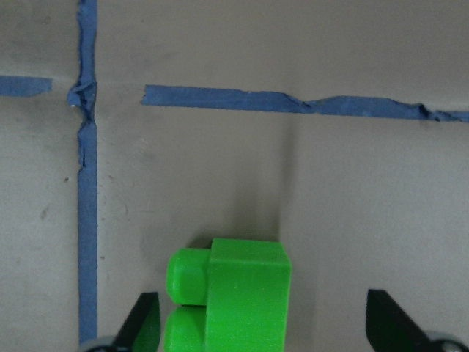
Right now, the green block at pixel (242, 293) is 1 cm from the gripper tips.
